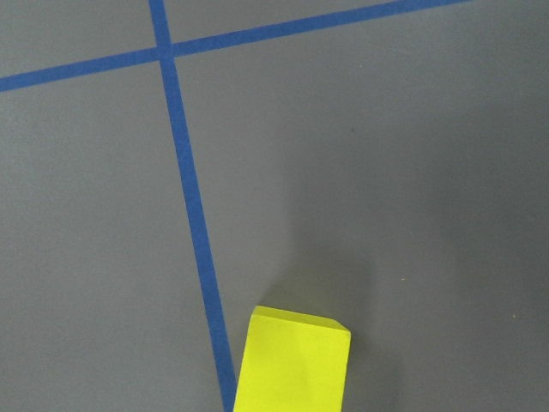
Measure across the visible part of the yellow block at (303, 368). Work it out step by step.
Real span ≈ 5.0 cm
Endpoints: (242, 358), (345, 375)
Span in pixels = sqrt((345 - 242)^2 + (375 - 358)^2) = 104 px
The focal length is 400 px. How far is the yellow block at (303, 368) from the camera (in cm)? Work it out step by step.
Distance = focal length * real span / span in pixels = 400 * 5.0 / 104 = 19.2 cm
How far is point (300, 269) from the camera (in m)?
0.250
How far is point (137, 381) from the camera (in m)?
0.240
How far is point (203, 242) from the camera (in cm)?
25.2
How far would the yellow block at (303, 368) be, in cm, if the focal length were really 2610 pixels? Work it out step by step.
Distance = focal length * real span / span in pixels = 2610 * 5.0 / 104 = 125.5 cm
